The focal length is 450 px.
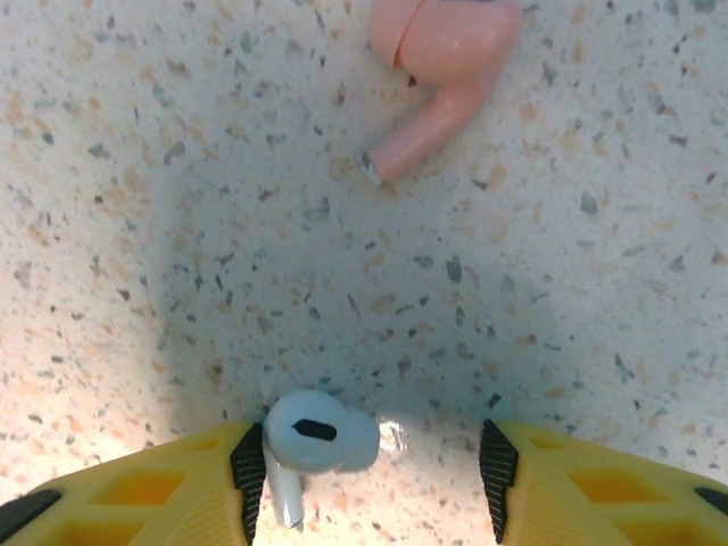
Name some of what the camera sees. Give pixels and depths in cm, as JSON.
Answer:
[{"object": "salmon-red earbud", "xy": [438, 67], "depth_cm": 6.4}, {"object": "speckled bench", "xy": [170, 228], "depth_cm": 8.2}]

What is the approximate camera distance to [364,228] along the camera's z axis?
8.1cm

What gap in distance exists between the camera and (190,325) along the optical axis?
87mm

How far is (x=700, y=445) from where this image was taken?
0.093 metres

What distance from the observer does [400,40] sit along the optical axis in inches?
2.53

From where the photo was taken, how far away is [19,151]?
0.078m

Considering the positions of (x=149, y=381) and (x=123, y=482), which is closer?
(x=123, y=482)

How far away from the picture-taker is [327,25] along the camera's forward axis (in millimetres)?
72

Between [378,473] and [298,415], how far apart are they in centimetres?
2.9

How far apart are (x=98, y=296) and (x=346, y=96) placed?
0.060 metres

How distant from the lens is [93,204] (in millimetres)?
81

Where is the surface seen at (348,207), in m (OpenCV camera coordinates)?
(-0.003, -0.013, 0.080)

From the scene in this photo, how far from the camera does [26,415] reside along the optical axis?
9.4 cm

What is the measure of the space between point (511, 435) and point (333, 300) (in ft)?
0.133

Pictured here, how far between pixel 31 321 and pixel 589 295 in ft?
0.358

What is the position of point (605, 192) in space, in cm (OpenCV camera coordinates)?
(4.3, -1.5, 7.9)

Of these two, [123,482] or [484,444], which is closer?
[123,482]
